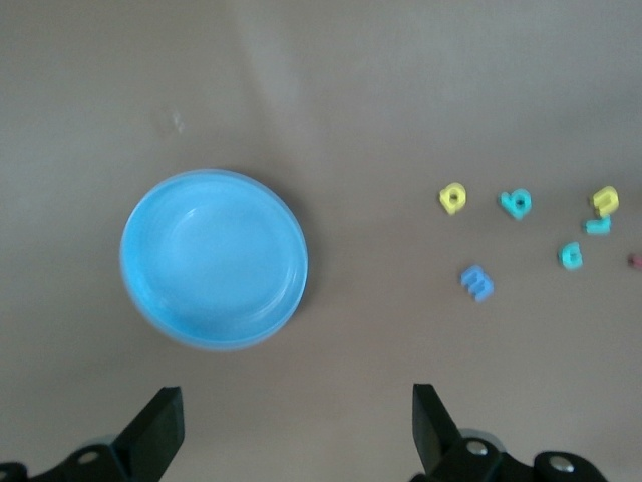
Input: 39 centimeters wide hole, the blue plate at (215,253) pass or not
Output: Yes.
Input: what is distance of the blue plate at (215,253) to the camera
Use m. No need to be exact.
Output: Roughly 0.43 meters.
